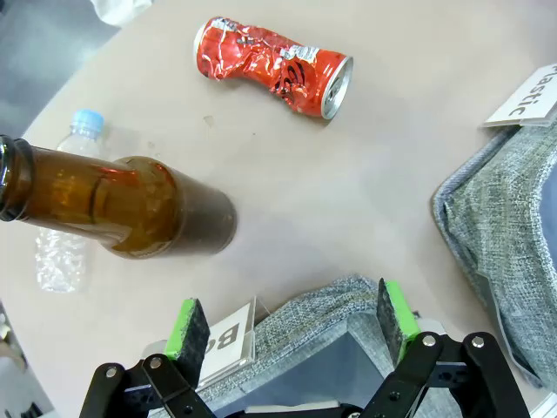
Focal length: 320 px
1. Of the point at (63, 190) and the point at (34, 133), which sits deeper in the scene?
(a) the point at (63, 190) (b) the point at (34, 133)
(b) the point at (34, 133)
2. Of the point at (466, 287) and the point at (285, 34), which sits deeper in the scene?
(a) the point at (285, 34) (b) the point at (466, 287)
(a) the point at (285, 34)
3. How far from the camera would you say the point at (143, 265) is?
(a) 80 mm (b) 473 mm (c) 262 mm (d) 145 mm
(c) 262 mm
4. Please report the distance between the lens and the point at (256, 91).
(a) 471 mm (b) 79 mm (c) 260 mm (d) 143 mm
(c) 260 mm
